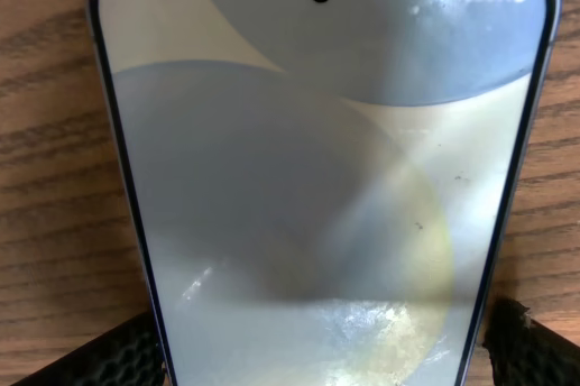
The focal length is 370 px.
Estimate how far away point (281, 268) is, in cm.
7.9
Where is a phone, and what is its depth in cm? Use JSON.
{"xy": [321, 118], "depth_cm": 6.5}
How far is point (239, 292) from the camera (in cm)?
8.2
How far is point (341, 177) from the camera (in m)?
0.070
